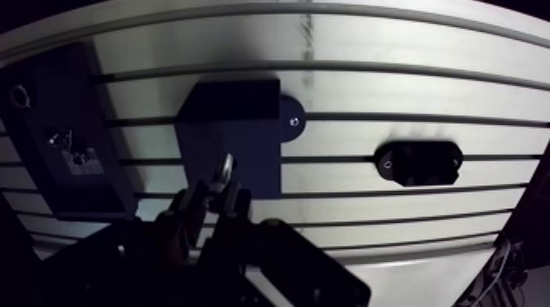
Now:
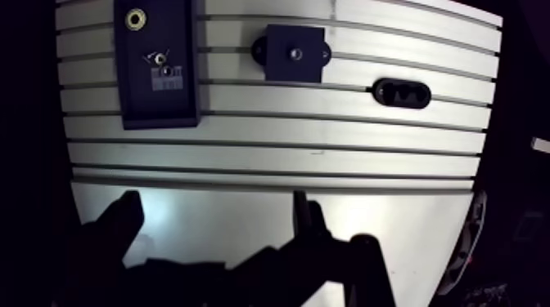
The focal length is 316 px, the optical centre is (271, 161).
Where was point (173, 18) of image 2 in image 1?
[64, 85]
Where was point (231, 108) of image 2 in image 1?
[171, 190]
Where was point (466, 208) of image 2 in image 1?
[483, 263]
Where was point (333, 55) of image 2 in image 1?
[311, 118]
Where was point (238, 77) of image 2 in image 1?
[172, 156]
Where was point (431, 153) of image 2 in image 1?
[449, 217]
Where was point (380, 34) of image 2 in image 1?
[392, 78]
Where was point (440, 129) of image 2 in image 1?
[466, 192]
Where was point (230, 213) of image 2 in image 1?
hidden
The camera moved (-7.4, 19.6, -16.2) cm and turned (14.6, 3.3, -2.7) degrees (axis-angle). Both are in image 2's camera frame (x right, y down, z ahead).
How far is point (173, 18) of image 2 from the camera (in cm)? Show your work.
Match in image 1: (64, 85)
Lens distortion: too large to triangulate
Estimated depth ≈ 42.2 cm
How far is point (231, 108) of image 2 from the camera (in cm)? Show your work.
Match in image 1: (171, 190)
Lens distortion: small
Without the rotation = (171, 190) rotated by (-14.6, -3.3, 2.7) degrees = (141, 271)
Parallax in y = 271 - 108 = 163 px
Pixels from centre = 271 - 161 = 110 px
Depth = (focal length · move down - pixels from centre · move ahead) / parallax = (316 · 19.6 - 110 · (-16.2)) / 163 = (6193.6 - (-1782)) / 163 = 7975.6 / 163 = 48.9 cm
